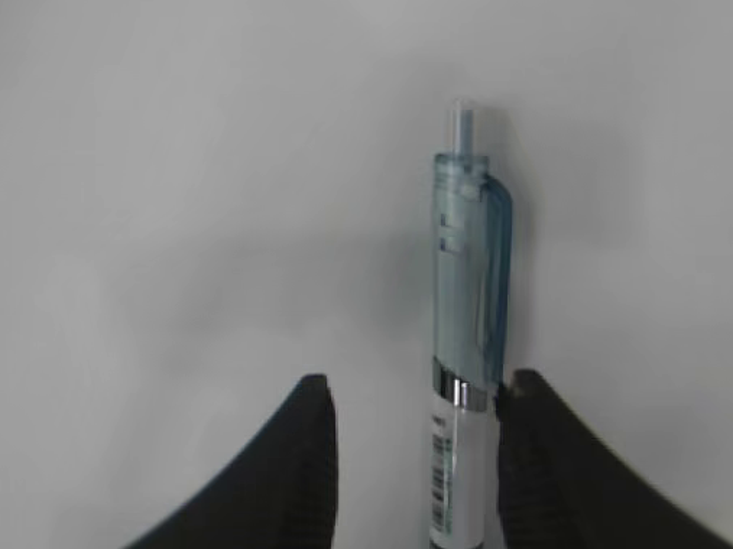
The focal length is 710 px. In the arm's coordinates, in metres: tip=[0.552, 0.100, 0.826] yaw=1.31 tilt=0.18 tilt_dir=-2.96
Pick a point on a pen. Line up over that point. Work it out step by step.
Pen: pixel (464, 301)
Going straight down, the gripper lands at: (423, 321)
Error right in the picture ≈ 0.009 m
Error up in the picture ≈ 0.009 m
Picture right, in the arm's axes = (cos(yaw), sin(yaw)) = (cos(1.31), sin(1.31)) = (0.258, 0.966)
Picture up, in the arm's axes = (-sin(yaw), cos(yaw)) = (-0.966, 0.258)
Move = error right × picture right + error up × picture up = 0.009 × (0.258, 0.966) + 0.009 × (-0.966, 0.258) = (-0.006, 0.011) m
New position = tip + move = (0.552, 0.100) + (-0.006, 0.011) = (0.546, 0.111) m
Distance to move = √((-0.006)² + 0.011²) = 0.013 m
Already lined up (within 0.02 m)? 0.013 < 0.02, so yes
